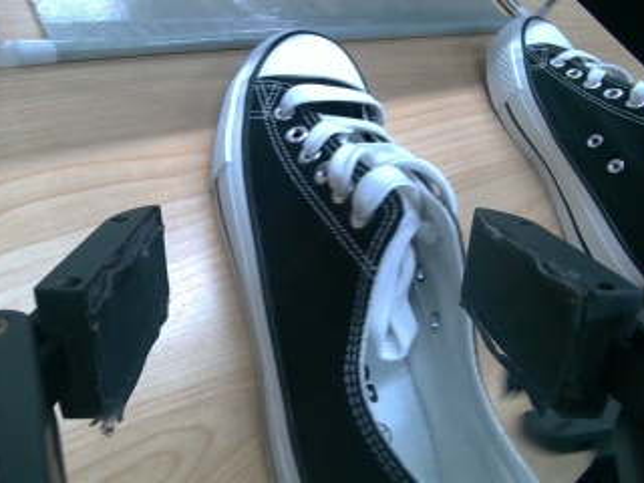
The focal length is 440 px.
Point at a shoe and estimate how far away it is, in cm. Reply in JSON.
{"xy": [339, 206], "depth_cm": 15.7}
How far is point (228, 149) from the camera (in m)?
0.200
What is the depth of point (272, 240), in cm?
17.2
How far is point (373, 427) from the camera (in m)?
0.123
